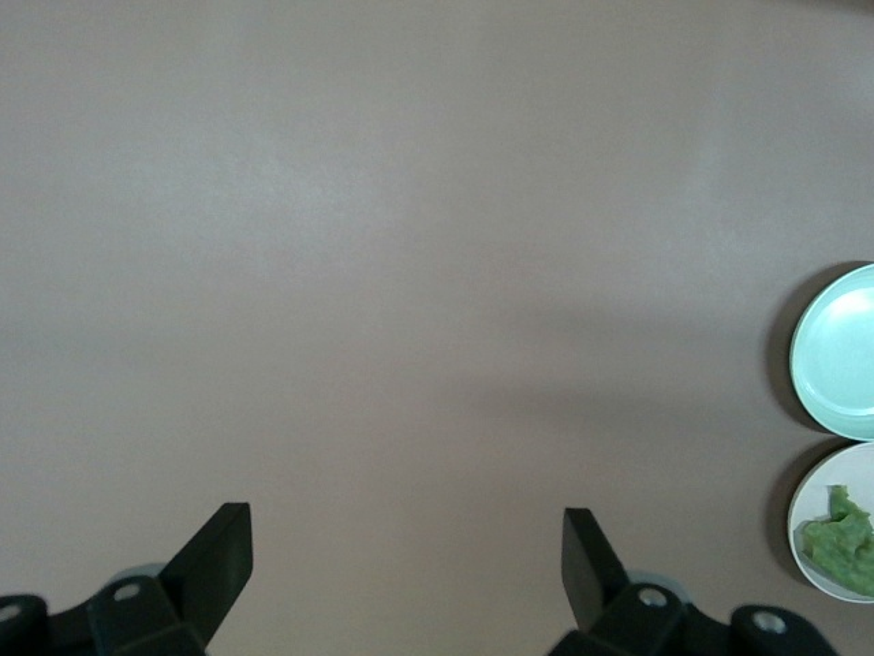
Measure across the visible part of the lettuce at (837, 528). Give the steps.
Real size ≈ 10.7 cm
Edge pixels: (837, 485), (837, 582)
Apparent size = 582 - 485 = 97 px
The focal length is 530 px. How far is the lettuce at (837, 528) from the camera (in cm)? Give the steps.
Distance = focal length · real size / apparent size = 530 · 10.7 / 97 = 58.5 cm
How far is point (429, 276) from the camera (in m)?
0.574
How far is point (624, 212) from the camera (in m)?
0.565
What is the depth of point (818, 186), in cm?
56.3
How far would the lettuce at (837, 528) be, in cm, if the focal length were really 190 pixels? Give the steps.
Distance = focal length · real size / apparent size = 190 · 10.7 / 97 = 21.0 cm
